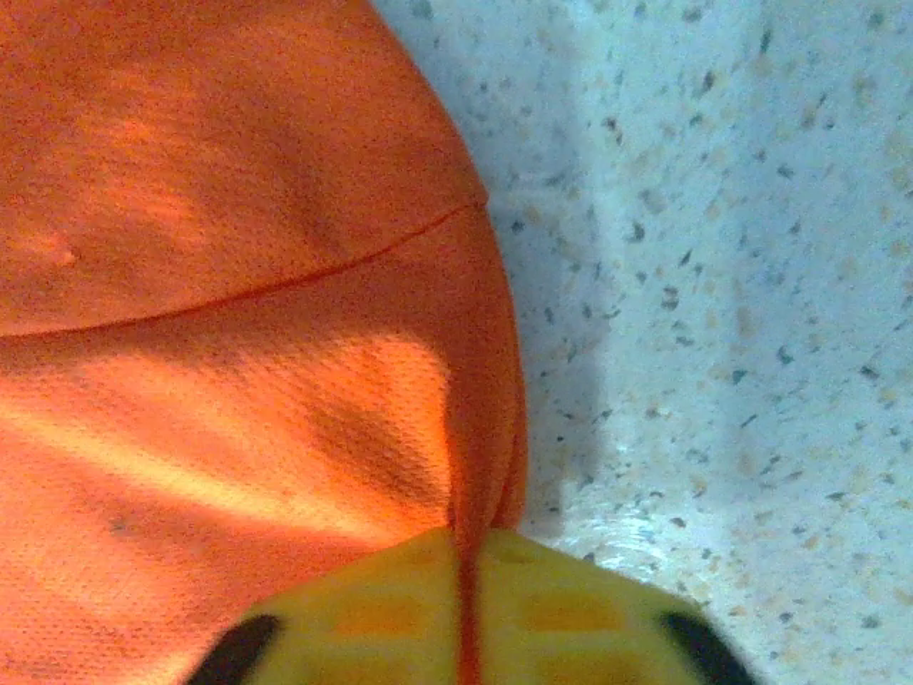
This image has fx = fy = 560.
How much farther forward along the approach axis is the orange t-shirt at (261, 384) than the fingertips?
1.1 cm

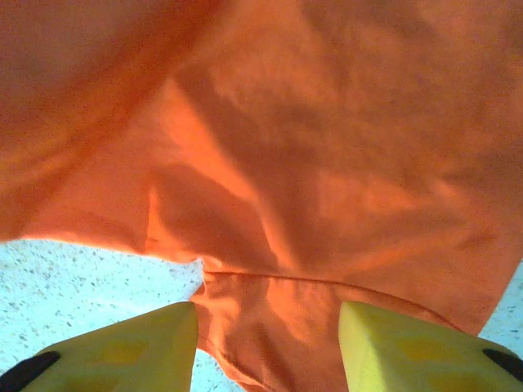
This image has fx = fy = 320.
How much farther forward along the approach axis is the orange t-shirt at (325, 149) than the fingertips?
13.6 cm

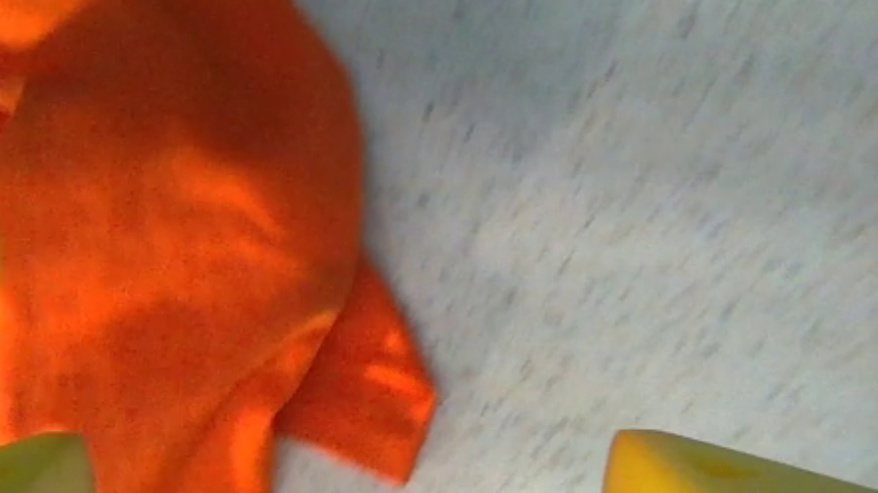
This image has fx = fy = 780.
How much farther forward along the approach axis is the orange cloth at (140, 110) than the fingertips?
14.3 cm

